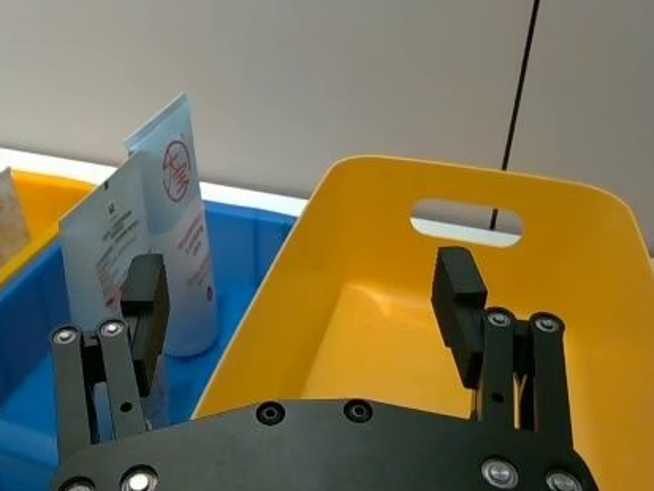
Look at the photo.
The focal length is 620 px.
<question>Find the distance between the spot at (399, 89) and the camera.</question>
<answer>0.534 meters</answer>
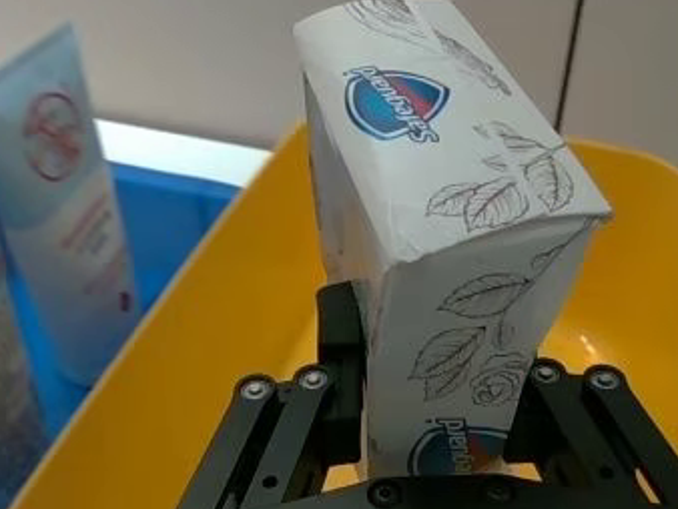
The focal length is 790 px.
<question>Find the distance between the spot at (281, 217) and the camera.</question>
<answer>0.379 meters</answer>
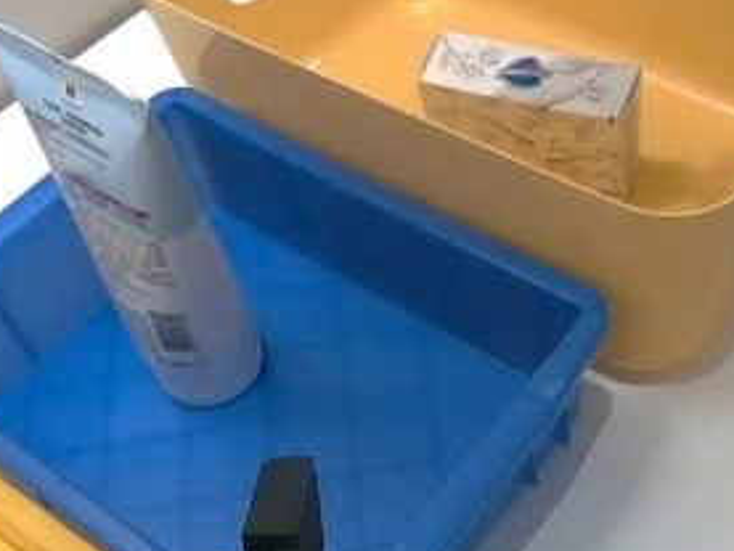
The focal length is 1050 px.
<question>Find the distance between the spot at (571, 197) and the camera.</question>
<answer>0.364 meters</answer>
